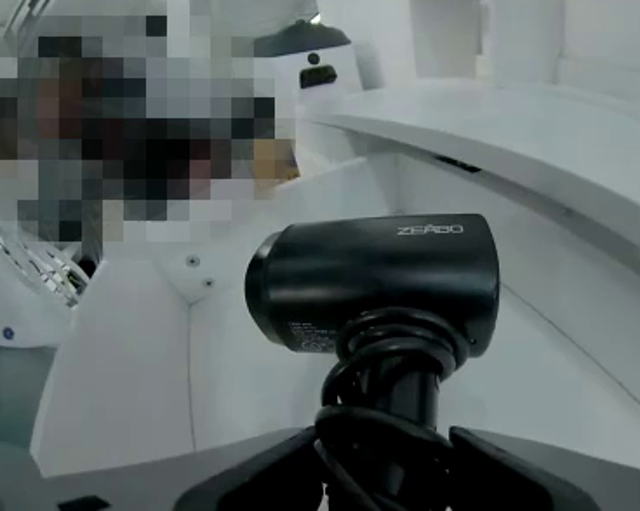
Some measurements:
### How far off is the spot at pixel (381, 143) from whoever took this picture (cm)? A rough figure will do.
29 centimeters

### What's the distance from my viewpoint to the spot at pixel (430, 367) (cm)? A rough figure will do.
9 centimeters

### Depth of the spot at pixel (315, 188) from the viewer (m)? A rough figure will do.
0.29 meters

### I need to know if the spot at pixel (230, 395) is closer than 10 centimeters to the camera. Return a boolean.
False

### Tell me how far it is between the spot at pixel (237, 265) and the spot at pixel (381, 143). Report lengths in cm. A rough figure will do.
21 centimeters

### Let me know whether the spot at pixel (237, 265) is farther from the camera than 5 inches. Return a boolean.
True

